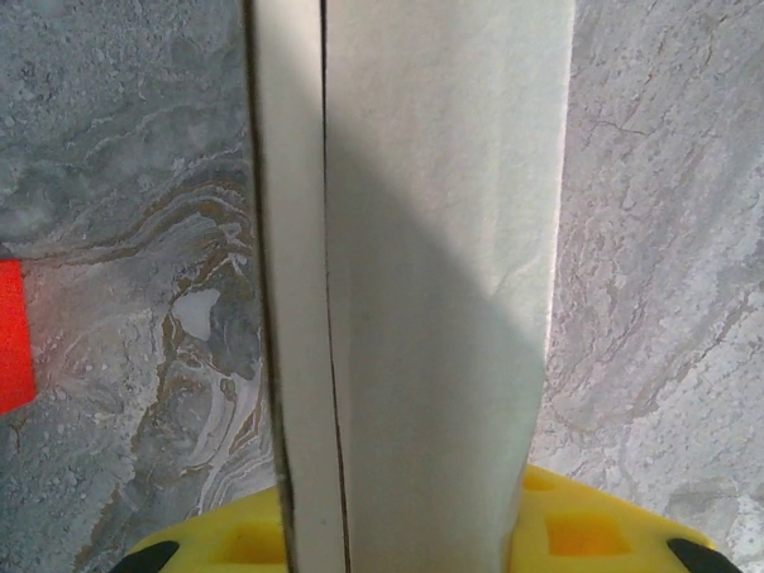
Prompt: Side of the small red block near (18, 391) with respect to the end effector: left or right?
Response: left

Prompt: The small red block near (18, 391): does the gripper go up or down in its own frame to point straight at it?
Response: down

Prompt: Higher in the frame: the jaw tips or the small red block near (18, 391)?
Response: the small red block near (18, 391)

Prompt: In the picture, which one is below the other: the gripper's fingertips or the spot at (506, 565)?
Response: the spot at (506, 565)

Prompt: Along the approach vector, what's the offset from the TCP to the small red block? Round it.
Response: about 9 centimetres

